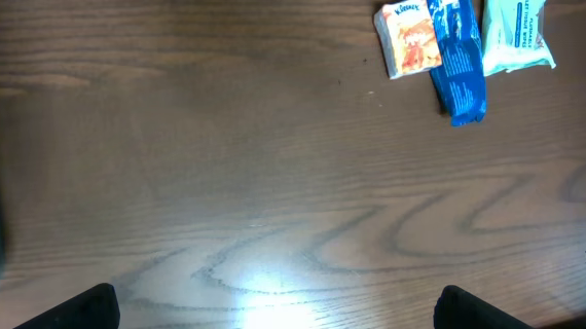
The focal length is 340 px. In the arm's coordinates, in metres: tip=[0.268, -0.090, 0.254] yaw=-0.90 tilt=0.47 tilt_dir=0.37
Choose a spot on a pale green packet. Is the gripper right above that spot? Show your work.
Pale green packet: pixel (515, 49)
Going straight down, the gripper lands at: (236, 214)
Error right in the image ≈ 0.309 m
Error up in the image ≈ 0.186 m
Image right, in the arm's axes = (cos(yaw), sin(yaw)) = (cos(-0.90), sin(-0.90)) = (0.622, -0.783)
Image up, in the arm's axes = (-sin(yaw), cos(yaw)) = (0.783, 0.622)
Move = error right * image right + error up * image up = 0.309 * (0.622, -0.783) + 0.186 * (0.783, 0.622) = (0.338, -0.126) m
New position = tip + move = (0.268, -0.090) + (0.338, -0.126) = (0.606, -0.216) m
Length of the move = sqrt(0.338^2 + (-0.126)^2) = 0.361 m
Lined up (within 0.02 m)? 0.361 >= 0.02, so no
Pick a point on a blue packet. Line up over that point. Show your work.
Blue packet: pixel (459, 78)
Going straight down, the gripper lands at: (236, 214)
Error right in the image ≈ 0.233 m
Error up in the image ≈ 0.147 m
Image right, in the arm's axes = (cos(yaw), sin(yaw)) = (cos(-0.90), sin(-0.90)) = (0.622, -0.783)
Image up, in the arm's axes = (-sin(yaw), cos(yaw)) = (0.783, 0.622)
Move = error right * image right + error up * image up = 0.233 * (0.622, -0.783) + 0.147 * (0.783, 0.622) = (0.260, -0.091) m
New position = tip + move = (0.268, -0.090) + (0.260, -0.091) = (0.528, -0.181) m
Length of the move = sqrt(0.260^2 + (-0.091)^2) = 0.275 m
Lined up before the move (within 0.02 m)? 0.275 >= 0.02, so no
